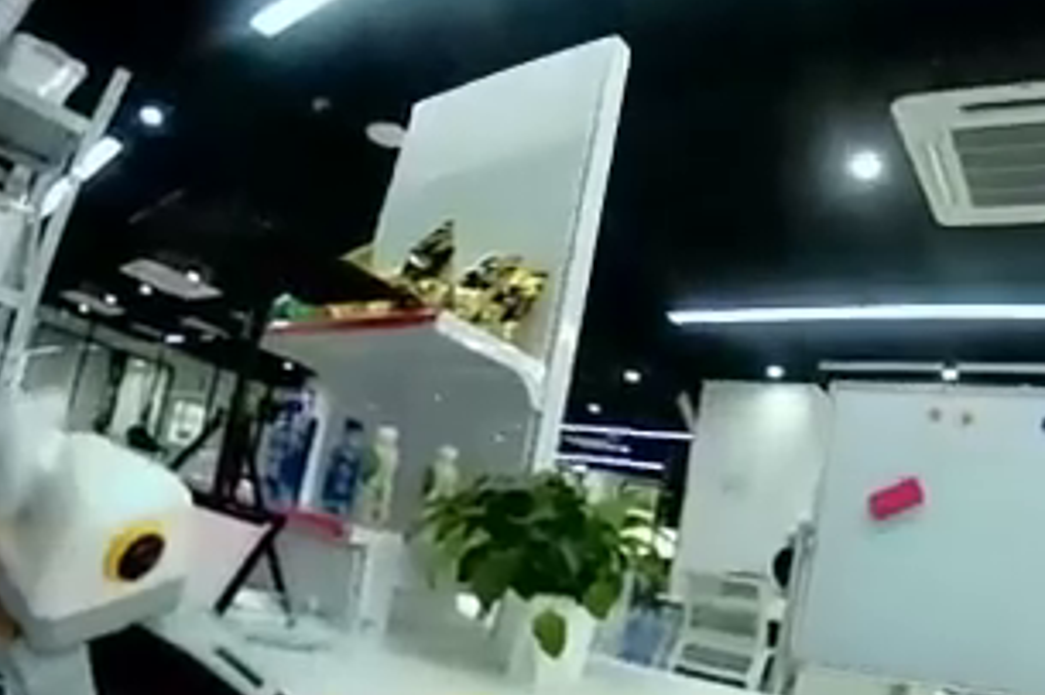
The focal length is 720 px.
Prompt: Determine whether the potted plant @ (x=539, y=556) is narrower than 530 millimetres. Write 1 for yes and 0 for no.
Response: 1

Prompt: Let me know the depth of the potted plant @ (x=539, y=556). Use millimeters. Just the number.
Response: 967

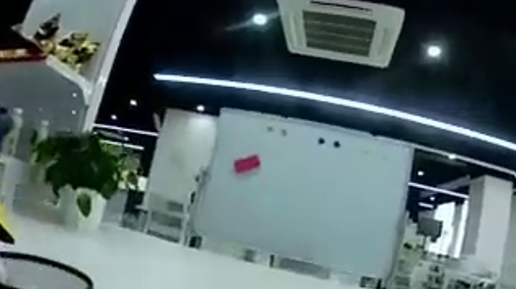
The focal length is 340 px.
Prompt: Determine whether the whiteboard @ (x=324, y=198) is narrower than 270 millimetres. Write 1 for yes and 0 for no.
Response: 0

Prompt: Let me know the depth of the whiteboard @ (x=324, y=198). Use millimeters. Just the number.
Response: 1422

